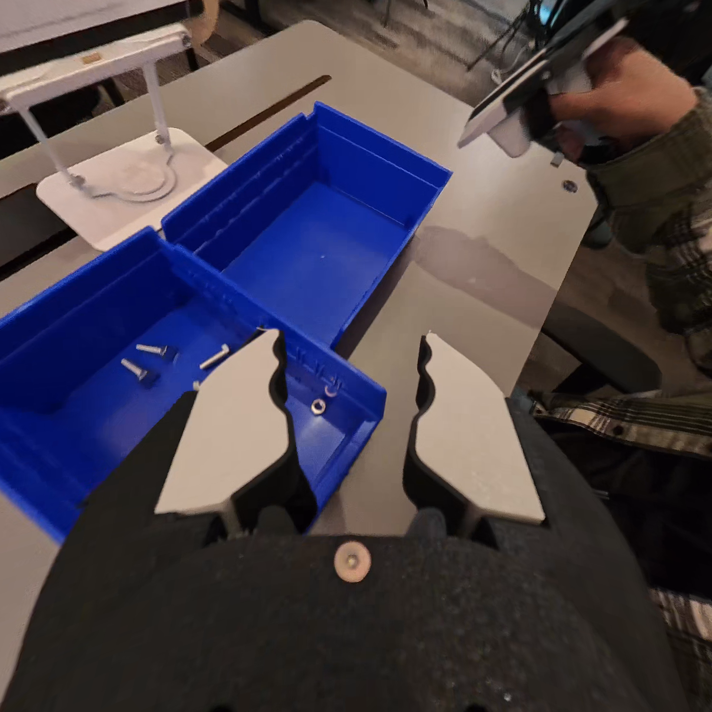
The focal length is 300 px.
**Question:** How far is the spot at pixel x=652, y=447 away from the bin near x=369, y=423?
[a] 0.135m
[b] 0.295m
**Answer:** b

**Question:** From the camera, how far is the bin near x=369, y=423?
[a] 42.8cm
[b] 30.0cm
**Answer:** b

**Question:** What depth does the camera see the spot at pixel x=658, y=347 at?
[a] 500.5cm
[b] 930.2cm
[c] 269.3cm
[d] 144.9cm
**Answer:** d

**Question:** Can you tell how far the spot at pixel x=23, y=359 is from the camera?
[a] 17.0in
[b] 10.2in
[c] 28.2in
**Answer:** b

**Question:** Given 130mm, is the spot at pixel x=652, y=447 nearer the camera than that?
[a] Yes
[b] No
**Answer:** b

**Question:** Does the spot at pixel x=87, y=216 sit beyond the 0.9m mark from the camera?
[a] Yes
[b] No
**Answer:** b

